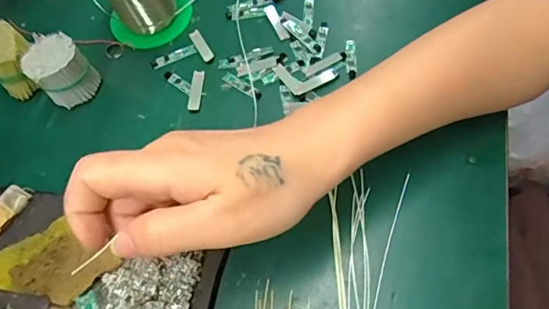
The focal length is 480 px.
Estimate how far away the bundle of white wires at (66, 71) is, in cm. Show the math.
Endpoints: (34, 38), (94, 96)
Physical size ≈ 6.2 cm
Size in the image = √((94 - 34)² + (96 - 38)²) = 83 px
Depth = focal length · physical size / size in the image = 480 · 6.2 / 83 = 35.9 cm
